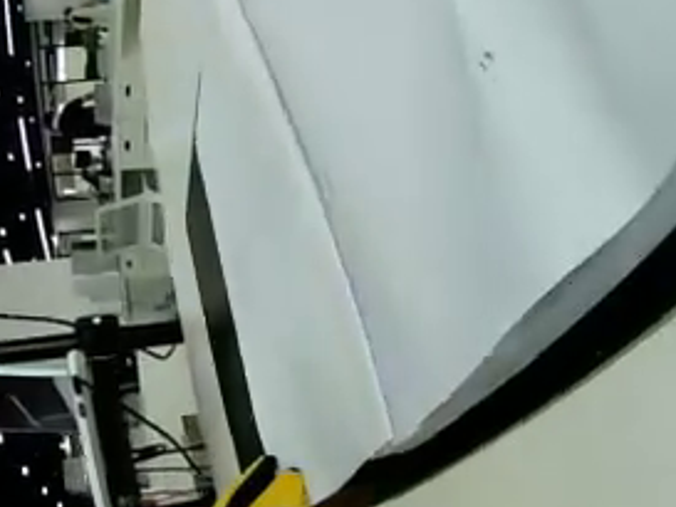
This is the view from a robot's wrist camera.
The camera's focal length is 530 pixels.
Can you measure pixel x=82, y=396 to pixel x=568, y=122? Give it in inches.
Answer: Approximately 20.4 inches
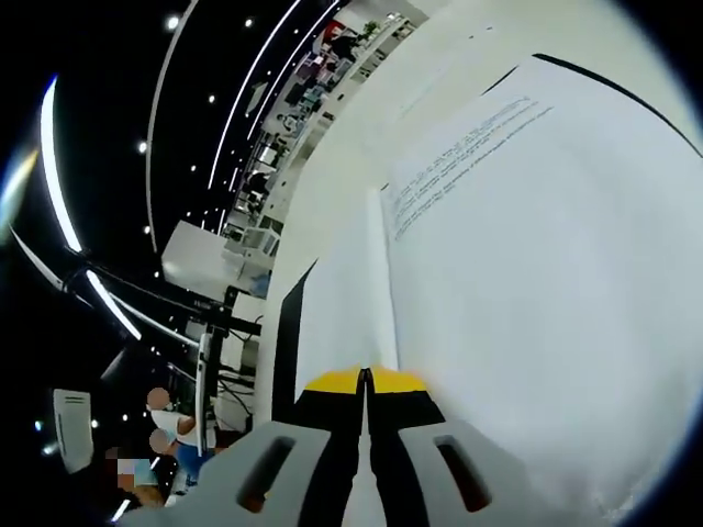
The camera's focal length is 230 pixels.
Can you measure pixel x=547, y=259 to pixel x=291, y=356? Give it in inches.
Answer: Approximately 11.5 inches
